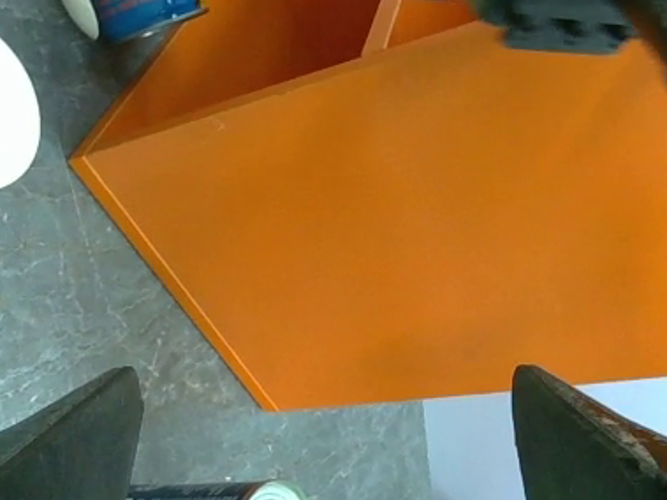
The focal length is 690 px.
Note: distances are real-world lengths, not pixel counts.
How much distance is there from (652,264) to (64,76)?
336 mm

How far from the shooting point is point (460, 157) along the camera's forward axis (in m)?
0.330

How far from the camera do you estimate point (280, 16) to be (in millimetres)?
631

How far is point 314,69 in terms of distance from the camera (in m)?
0.664

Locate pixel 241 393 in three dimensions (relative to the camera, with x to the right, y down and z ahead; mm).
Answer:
(-67, 105, 497)

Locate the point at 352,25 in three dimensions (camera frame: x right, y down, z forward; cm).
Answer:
(1.8, -20.5, 64.2)

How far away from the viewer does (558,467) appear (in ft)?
0.367

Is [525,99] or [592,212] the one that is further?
[592,212]

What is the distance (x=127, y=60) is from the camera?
0.447 meters

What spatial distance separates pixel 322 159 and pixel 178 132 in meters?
0.075

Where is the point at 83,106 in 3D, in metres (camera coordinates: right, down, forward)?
(-0.146, -0.083, 0.403)

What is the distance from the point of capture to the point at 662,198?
321 millimetres

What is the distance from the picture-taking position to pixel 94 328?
37.8cm

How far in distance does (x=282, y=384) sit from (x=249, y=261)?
121mm

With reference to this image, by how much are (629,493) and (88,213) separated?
1.167ft

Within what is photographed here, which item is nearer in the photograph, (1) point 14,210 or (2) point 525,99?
(2) point 525,99

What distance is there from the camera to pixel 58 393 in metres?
0.348

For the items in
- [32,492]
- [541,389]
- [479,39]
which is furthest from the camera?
[479,39]

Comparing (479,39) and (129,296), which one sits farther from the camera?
(129,296)

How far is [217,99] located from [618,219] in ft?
0.997

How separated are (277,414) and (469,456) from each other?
413 mm

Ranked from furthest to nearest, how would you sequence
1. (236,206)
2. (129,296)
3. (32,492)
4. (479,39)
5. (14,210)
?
(129,296) → (236,206) → (14,210) → (479,39) → (32,492)

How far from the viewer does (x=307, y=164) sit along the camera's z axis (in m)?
0.350
